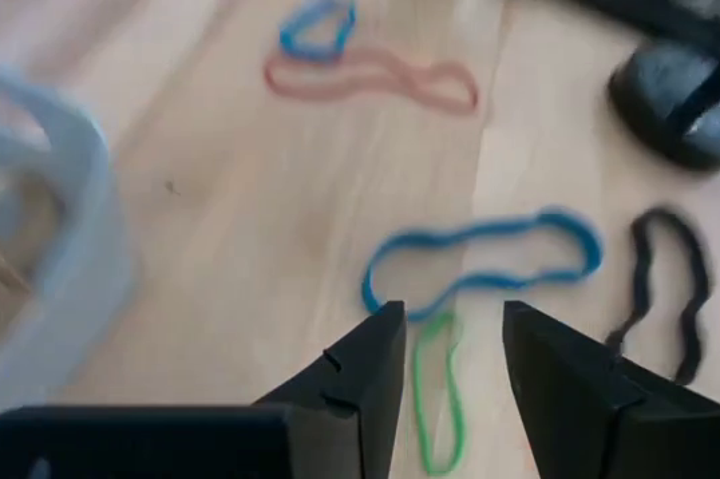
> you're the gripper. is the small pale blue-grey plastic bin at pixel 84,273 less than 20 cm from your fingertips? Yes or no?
yes
